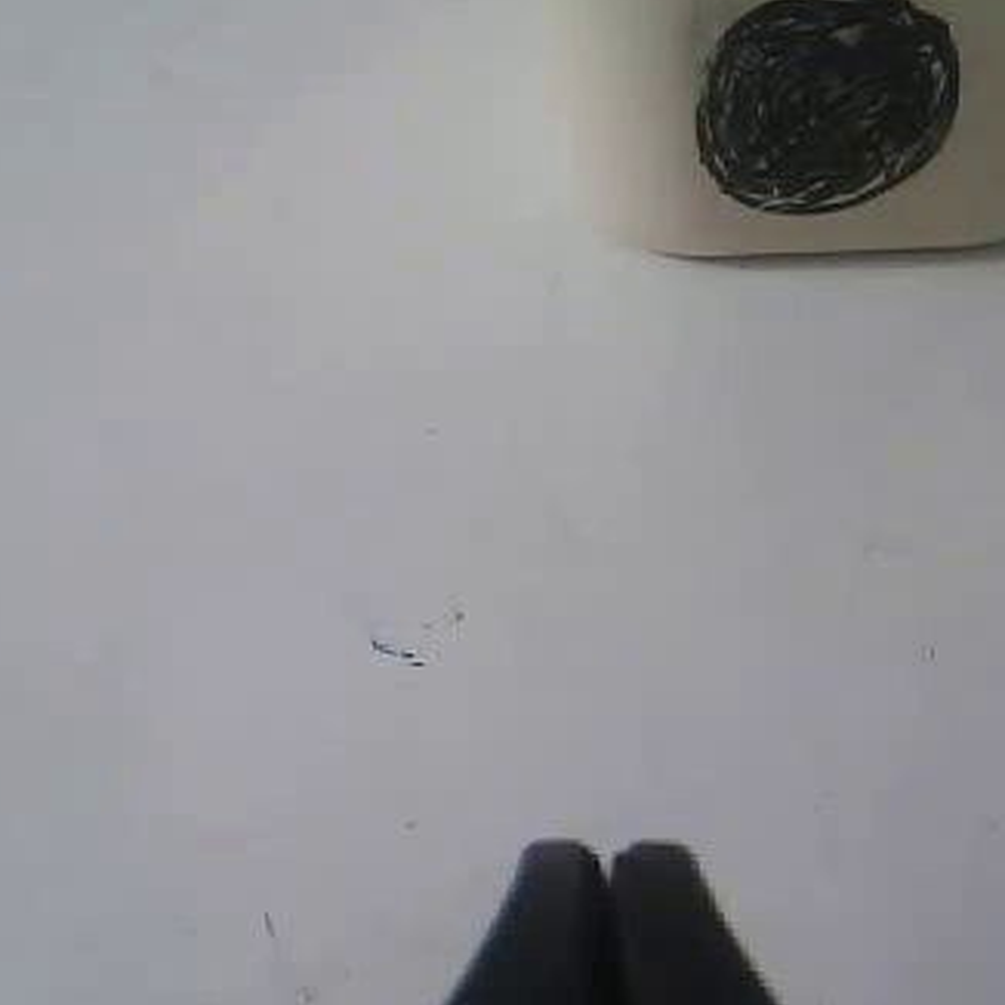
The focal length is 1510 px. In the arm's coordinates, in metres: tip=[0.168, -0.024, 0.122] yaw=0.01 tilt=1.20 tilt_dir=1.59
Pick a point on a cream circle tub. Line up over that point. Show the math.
Cream circle tub: pixel (840, 186)
Where the gripper would land: below the image
Gap right in the image ≈ 0.061 m
Gap up in the image ≈ 0.276 m
Image right, in the arm's axes = (cos(yaw), sin(yaw)) = (cos(0.01), sin(0.01)) = (1.000, 0.010)
Image up, in the arm's axes = (-sin(yaw), cos(yaw)) = (-0.010, 1.000)
Move = gap right · image right + gap up · image up = 0.061 · (1.000, 0.010) + 0.276 · (-0.010, 1.000) = (0.058, 0.277) m
Target = tip + move = (0.168, -0.024) + (0.058, 0.277) = (0.226, 0.253) m
Distance to move = √(0.058² + 0.277²) = 0.283 m
Lined up to begin with (within 0.02 m)? 0.283 ≥ 0.02, so no
